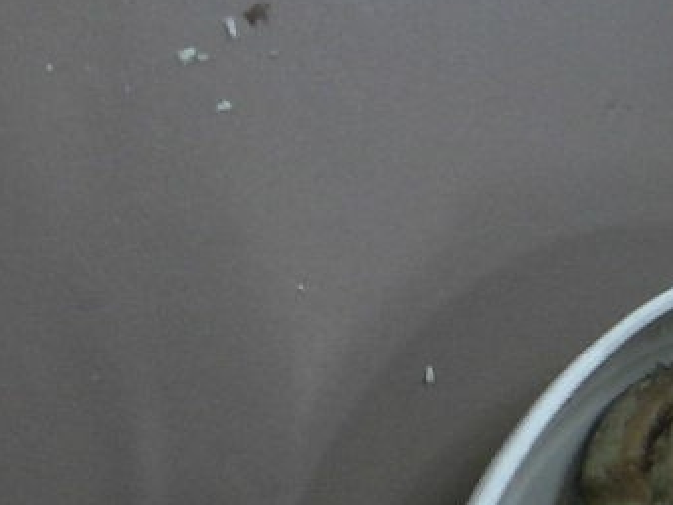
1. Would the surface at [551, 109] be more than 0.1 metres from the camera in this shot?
yes
